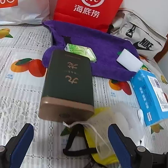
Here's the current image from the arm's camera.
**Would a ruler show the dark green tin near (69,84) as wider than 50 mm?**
Yes.

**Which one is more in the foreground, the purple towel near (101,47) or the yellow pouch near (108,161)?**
The yellow pouch.

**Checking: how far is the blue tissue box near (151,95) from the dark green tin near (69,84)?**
227 mm.

